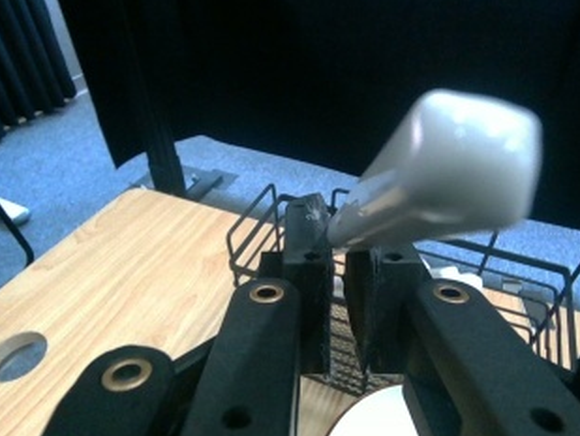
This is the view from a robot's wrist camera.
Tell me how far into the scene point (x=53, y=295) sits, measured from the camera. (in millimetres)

414 mm.

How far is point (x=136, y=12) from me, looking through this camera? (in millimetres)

1188 mm.

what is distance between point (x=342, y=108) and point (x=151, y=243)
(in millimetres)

896 mm.

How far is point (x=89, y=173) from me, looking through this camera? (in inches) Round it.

66 in.

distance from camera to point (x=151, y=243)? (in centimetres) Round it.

47 cm.

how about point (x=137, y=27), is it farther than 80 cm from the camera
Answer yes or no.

Yes.

